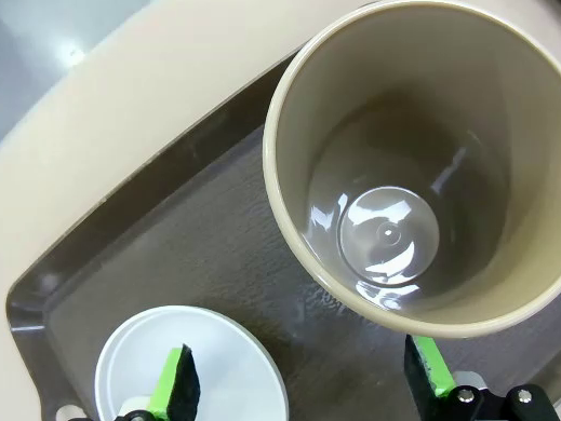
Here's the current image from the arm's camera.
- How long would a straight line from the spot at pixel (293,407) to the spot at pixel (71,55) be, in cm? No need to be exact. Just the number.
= 155
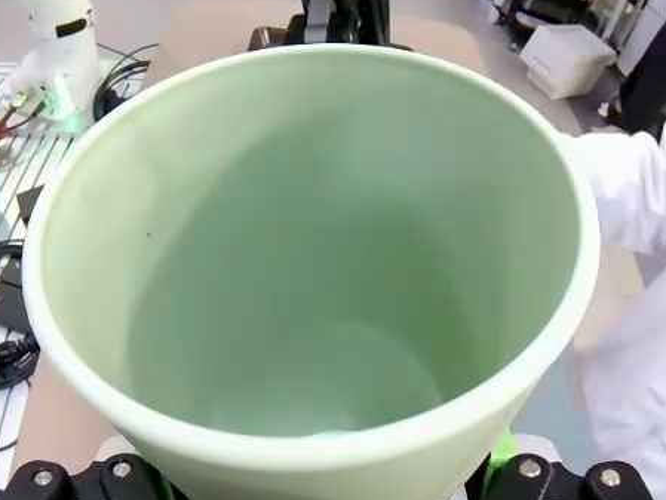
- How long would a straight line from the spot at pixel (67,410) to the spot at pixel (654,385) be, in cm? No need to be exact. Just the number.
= 57
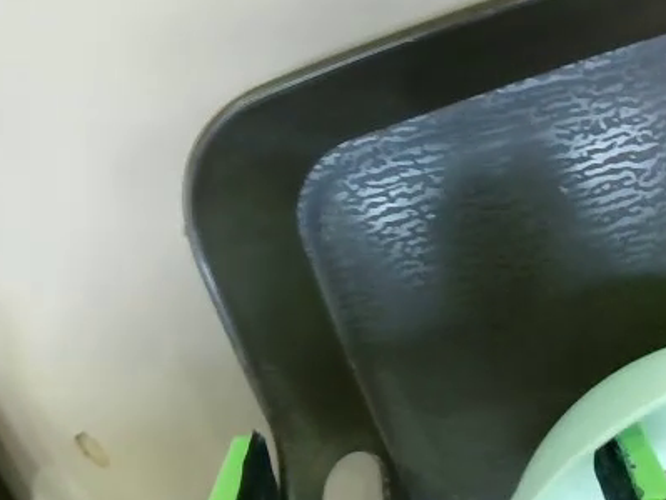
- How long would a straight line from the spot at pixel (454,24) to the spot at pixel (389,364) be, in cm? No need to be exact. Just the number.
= 9
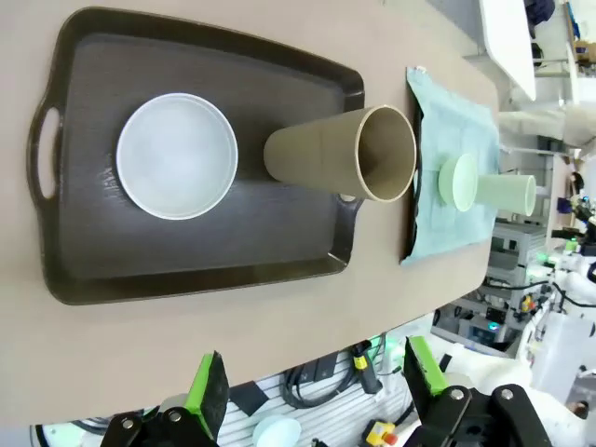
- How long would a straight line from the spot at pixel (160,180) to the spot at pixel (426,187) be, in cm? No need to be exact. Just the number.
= 48
